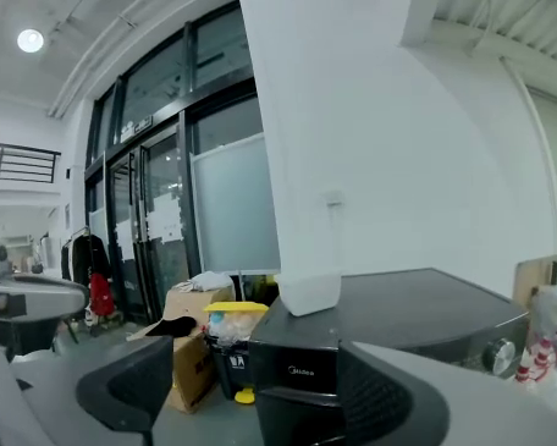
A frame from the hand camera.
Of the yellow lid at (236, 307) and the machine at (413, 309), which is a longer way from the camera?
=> the yellow lid
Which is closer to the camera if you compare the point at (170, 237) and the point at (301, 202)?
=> the point at (301, 202)
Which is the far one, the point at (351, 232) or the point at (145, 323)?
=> the point at (145, 323)
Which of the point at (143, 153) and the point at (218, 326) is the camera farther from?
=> the point at (143, 153)
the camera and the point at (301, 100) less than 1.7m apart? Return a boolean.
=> true
